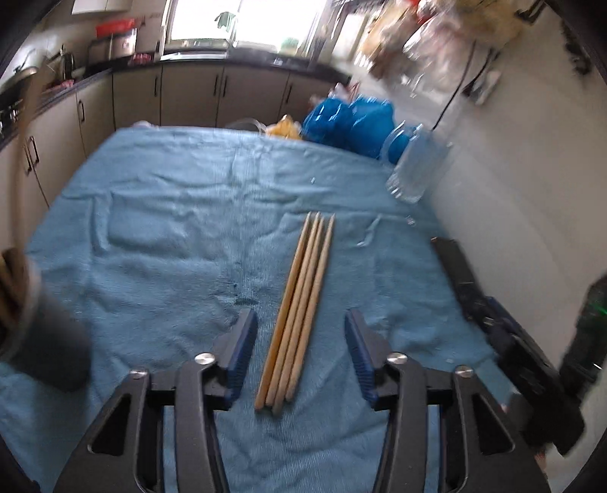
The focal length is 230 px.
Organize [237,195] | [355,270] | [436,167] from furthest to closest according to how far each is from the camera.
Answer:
[436,167], [237,195], [355,270]

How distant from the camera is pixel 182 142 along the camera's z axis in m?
0.350

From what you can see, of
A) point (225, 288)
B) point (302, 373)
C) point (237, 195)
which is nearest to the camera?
point (302, 373)

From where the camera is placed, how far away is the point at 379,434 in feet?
0.518

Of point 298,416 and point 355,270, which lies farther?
point 355,270

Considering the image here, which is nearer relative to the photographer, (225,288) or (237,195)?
(225,288)

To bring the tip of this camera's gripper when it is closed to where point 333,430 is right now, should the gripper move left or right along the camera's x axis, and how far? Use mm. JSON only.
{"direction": "right", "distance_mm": 27}

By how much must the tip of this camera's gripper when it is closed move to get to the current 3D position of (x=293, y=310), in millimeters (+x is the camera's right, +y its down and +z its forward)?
(-7, 18, 84)

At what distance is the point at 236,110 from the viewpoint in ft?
3.717

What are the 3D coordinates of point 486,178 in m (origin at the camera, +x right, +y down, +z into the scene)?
(0.435, -0.178, 0.399)

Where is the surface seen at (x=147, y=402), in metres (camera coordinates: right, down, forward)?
(-0.050, 0.049, 0.052)

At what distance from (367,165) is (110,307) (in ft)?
1.719

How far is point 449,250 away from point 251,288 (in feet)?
1.132

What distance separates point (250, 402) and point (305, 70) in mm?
1421

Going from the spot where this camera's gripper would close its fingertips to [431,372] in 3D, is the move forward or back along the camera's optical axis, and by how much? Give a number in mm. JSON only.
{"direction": "back", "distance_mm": 62}

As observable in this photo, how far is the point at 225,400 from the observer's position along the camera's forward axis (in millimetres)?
62

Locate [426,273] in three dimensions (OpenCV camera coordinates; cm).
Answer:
(18.8, 2.9, 31.5)

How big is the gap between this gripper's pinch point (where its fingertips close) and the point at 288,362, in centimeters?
7.7

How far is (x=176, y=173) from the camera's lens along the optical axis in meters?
0.295

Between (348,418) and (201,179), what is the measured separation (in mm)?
340

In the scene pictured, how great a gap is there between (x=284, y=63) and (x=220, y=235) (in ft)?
4.378

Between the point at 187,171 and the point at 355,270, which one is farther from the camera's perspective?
the point at 187,171

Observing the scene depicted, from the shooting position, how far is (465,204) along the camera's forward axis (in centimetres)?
46.9

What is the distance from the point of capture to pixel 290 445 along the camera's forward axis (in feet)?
0.456

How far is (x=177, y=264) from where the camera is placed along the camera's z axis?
0.695ft

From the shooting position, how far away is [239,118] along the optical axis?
1.181m

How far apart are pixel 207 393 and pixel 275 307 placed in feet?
0.508
